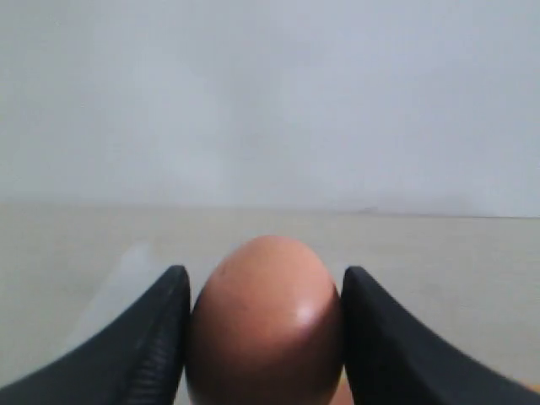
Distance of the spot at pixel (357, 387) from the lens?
about 4.0 inches
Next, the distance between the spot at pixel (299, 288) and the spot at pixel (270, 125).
about 14.7 inches
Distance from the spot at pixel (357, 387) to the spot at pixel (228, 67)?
about 14.8 inches
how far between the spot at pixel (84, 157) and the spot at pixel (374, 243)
about 15.5 inches
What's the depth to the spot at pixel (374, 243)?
about 18.3 inches
